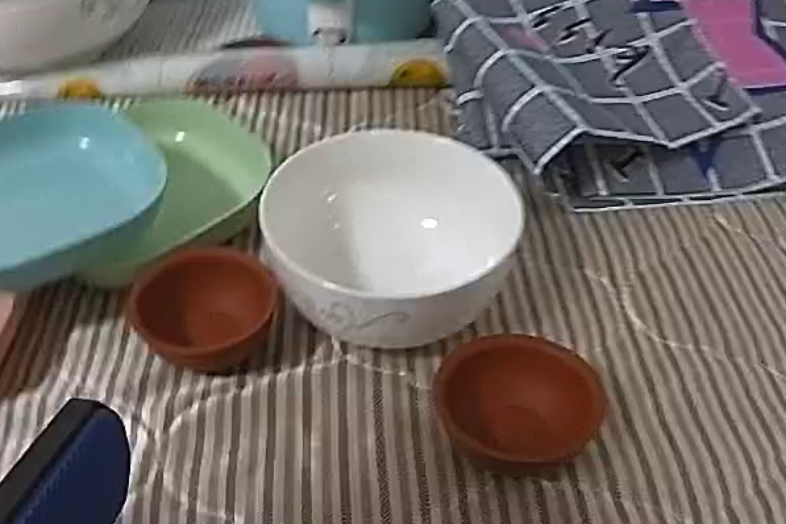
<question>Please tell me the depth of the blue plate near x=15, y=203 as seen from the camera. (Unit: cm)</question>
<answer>Roughly 39.9 centimeters.</answer>
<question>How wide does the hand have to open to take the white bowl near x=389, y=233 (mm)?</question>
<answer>roughly 120 millimeters</answer>
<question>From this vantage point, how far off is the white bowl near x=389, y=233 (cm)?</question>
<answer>Approximately 41.8 centimeters.</answer>
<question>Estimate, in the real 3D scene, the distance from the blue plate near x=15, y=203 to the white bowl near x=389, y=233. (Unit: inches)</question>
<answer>They're about 8.3 inches apart.</answer>
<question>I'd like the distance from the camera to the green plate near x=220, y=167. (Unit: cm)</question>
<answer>I'd say 48.1 centimeters.</answer>
